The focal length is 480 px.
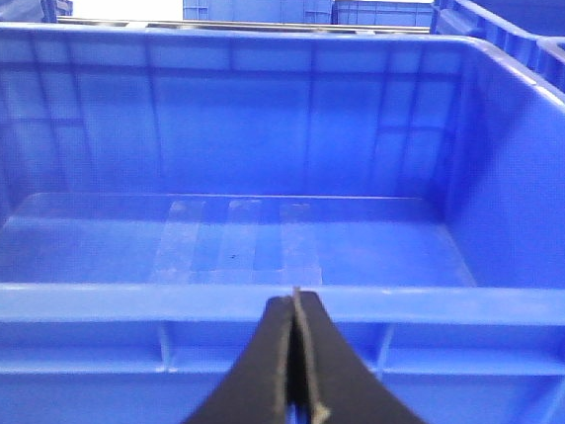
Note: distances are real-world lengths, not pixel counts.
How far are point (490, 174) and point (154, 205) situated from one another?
0.954 feet

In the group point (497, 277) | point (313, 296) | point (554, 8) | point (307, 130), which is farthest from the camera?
point (554, 8)

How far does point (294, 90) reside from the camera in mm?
409

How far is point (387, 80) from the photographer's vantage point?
1.336 feet

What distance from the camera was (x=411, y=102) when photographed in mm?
418

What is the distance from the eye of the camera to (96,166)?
0.449 m

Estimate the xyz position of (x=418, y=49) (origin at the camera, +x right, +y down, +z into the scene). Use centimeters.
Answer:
(11.2, -13.3, 39.4)

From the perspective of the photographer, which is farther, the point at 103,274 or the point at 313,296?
the point at 103,274

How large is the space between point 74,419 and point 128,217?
0.260m

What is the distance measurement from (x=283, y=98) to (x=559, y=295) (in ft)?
0.993

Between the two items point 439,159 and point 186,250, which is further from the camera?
point 439,159

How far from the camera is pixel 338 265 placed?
391mm

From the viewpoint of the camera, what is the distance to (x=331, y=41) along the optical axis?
1.273 feet

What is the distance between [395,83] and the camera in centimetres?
40.9

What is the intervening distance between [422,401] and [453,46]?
0.304 metres

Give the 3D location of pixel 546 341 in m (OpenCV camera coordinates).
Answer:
(0.092, 0.045, 0.169)

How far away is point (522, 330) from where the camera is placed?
0.164 meters

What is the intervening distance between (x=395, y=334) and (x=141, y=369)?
0.088 metres

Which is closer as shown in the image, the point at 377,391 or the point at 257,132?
the point at 377,391

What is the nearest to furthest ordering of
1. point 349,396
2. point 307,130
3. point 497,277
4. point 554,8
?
1. point 349,396
2. point 497,277
3. point 307,130
4. point 554,8

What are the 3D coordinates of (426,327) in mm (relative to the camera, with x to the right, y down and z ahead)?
(47, 38, 160)

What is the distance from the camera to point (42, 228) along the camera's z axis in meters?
0.421

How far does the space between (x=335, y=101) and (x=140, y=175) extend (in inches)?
7.55
